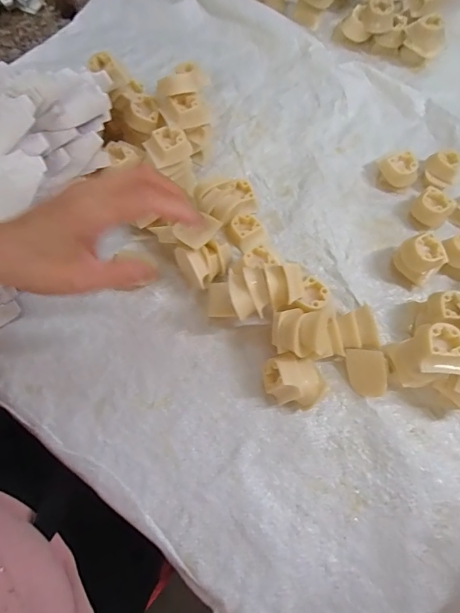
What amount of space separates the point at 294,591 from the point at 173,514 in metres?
0.12

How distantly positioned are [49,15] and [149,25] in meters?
0.15

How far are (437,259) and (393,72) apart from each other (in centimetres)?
32.0

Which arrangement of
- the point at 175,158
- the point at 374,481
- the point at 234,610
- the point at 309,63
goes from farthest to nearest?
the point at 309,63, the point at 175,158, the point at 374,481, the point at 234,610

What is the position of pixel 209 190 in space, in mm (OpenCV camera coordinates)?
(-22, -123, 399)

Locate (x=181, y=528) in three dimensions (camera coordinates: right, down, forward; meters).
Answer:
(-0.042, 0.194, 0.328)

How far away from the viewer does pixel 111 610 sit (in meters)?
0.45

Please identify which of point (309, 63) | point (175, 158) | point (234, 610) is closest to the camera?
point (234, 610)

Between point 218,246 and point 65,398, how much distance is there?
21.2 cm

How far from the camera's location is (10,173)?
337 millimetres

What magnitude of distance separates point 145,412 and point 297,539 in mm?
176

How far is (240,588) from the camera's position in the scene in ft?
1.03

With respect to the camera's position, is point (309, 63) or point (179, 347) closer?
point (179, 347)

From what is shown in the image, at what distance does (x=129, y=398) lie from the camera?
36.6cm

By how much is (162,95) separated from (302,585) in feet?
1.59

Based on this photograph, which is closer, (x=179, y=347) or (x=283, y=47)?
(x=179, y=347)

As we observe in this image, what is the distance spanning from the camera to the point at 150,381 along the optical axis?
0.37 meters

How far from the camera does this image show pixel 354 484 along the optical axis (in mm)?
344

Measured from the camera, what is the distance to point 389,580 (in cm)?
31.7

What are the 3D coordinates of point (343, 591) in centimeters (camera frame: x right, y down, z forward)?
(9.5, 23.8, 31.4)

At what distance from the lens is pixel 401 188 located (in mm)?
455

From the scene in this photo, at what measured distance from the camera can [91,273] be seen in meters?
0.24
